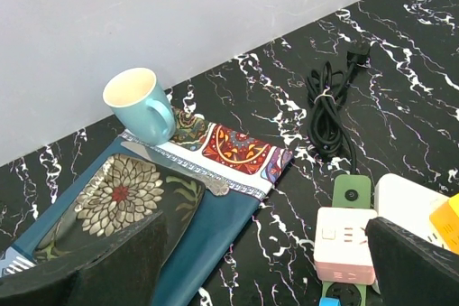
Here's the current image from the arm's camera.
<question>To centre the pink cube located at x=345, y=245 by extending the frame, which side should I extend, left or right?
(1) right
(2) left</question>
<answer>(1)</answer>
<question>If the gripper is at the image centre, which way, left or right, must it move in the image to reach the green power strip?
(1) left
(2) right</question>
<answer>(2)</answer>
